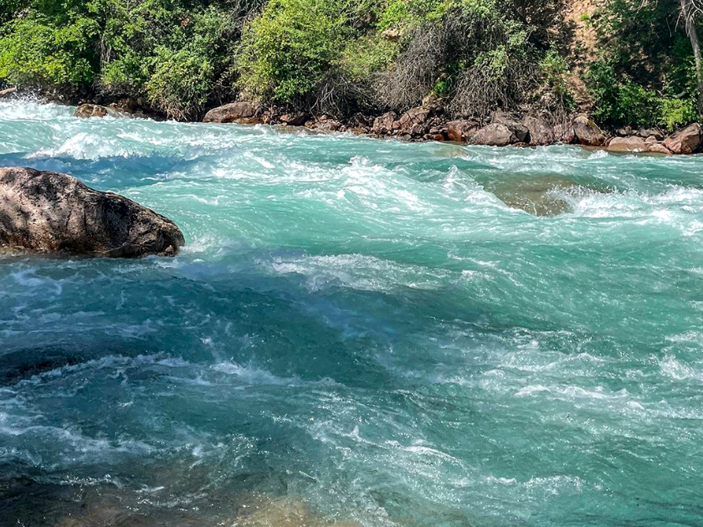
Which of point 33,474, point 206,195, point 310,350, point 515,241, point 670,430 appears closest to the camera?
point 33,474

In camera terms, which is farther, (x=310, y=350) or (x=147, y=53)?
(x=147, y=53)

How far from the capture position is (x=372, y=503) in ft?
15.8

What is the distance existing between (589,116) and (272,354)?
664 inches

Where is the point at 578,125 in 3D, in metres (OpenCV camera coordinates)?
(5.62, -3.41, 20.85)

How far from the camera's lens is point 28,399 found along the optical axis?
585cm

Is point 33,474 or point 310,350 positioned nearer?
point 33,474

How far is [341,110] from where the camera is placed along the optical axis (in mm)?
23509

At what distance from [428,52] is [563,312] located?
15957 mm

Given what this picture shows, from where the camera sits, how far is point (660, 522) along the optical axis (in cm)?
485

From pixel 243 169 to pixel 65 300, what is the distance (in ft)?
25.2

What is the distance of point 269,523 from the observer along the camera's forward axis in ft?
14.9

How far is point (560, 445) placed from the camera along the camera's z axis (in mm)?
5631

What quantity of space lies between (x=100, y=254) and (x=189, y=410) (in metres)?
3.87

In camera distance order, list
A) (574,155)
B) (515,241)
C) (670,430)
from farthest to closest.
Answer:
(574,155), (515,241), (670,430)

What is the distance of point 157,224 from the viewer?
969 centimetres

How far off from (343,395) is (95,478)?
2.04 metres

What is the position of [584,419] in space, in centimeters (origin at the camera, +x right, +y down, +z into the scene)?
(165, 111, 599)

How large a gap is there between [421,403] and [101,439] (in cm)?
230

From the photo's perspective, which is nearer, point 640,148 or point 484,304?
point 484,304

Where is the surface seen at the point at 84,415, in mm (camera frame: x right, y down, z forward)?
(-1848, 1053, 5692)

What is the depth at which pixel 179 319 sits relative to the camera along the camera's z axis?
762 cm

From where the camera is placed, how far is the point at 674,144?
19505mm
